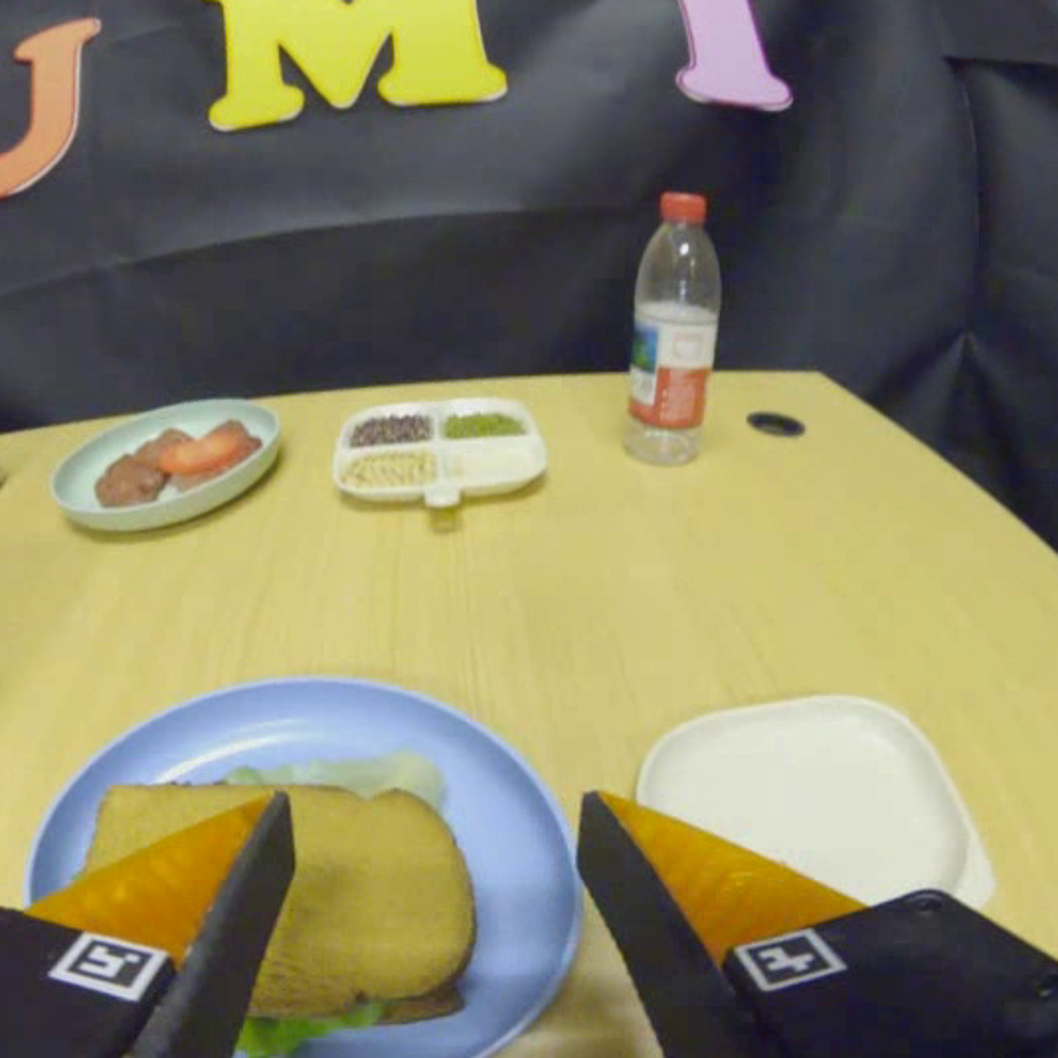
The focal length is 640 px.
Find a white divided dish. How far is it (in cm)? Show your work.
Location: (440, 449)
Edge pixels: (333, 462), (545, 448)
Size in pixels = sqrt((545 - 333)^2 + (462 - 448)^2) = 212 px
Physical size: about 16.3 cm
Distance from the camera = focal length * physical size / size in pixels = 640 * 16.3 / 212 = 49.2 cm
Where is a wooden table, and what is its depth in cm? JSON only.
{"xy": [554, 596], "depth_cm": 35.5}
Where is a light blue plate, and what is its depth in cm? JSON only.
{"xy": [515, 835], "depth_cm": 20.3}
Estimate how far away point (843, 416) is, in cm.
55.6
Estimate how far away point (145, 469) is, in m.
0.493
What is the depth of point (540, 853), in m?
0.194
